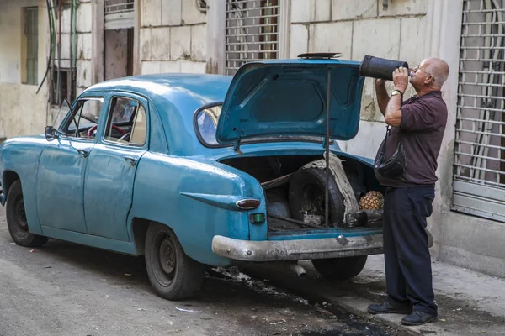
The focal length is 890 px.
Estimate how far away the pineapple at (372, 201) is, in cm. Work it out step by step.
Opposite edges: (359, 200), (383, 200)
Physical size ≈ 18.9 cm
Size in the image = 383 - 359 = 24 px
Distance = focal length × physical size / size in the image = 890 × 18.9 / 24 = 700.9 cm
